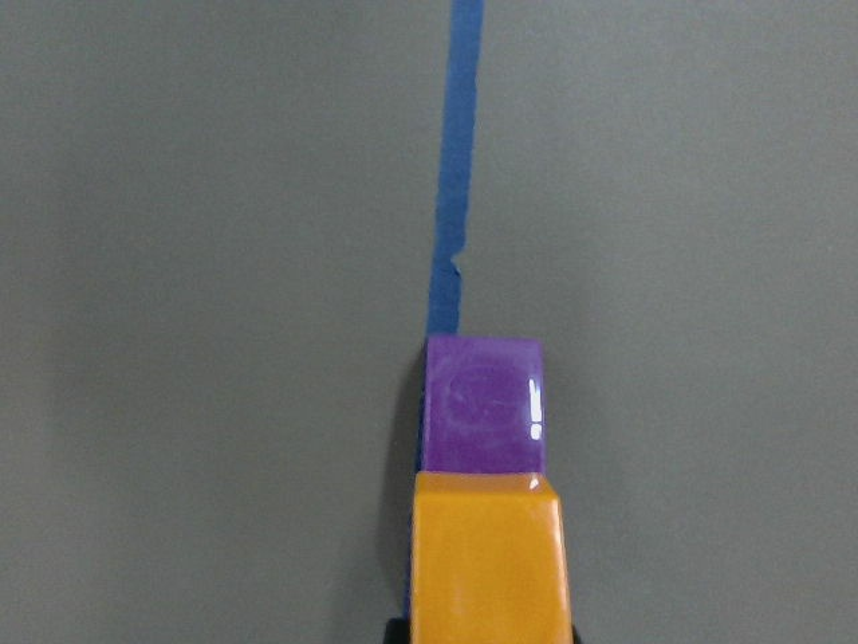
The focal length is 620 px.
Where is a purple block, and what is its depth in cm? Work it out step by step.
Pixel: (484, 415)
Edges: (425, 404), (542, 404)
Span in the image = 542 - 425 = 117 px
Physical span ~ 3.2 cm
Distance from the camera = focal length * physical span / span in the image = 620 * 3.2 / 117 = 17.0 cm
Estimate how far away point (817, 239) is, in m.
0.193
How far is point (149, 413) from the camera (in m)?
0.188
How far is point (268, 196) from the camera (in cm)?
18.9
